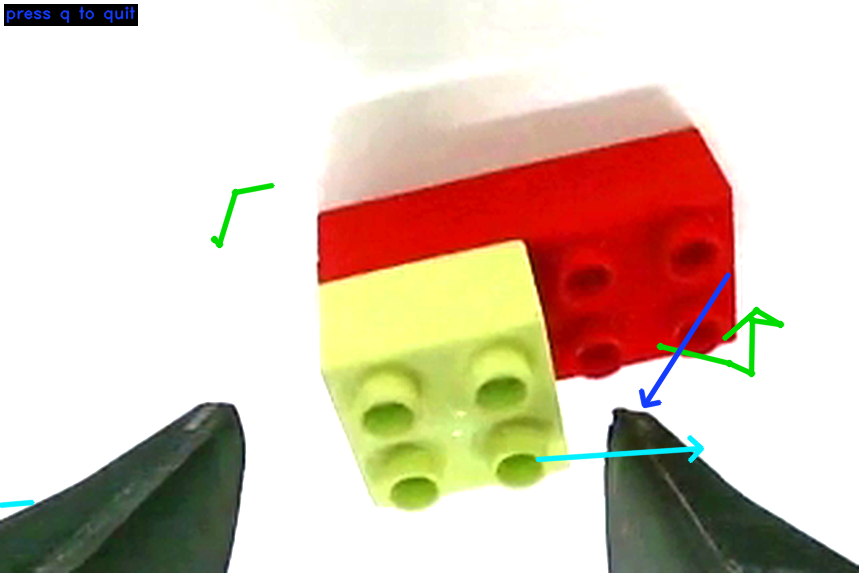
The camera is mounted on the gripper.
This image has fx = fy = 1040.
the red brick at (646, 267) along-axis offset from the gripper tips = 0.025m.
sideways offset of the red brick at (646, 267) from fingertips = Right: 0.036m.
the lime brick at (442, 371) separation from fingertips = 0.012m.
